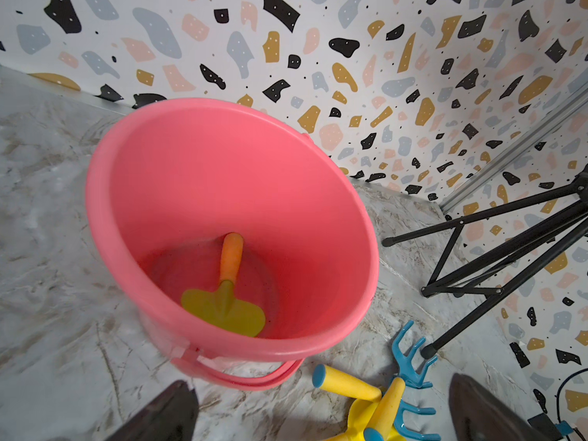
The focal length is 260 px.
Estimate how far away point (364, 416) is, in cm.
33.1
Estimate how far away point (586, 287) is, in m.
0.58
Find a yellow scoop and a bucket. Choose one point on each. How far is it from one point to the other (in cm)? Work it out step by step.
Yellow scoop: pixel (225, 312), depth ≈ 23.9 cm
Bucket: pixel (202, 169), depth ≈ 25.4 cm
Offset in the image plane ≈ 12.9 cm
Depth offset = 25.4 - 23.9 = 1.5 cm
Distance = √(offset in the image plane² + depth offset²) = √(12.9² + 1.5²) = 13.0 cm
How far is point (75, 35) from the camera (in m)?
0.33
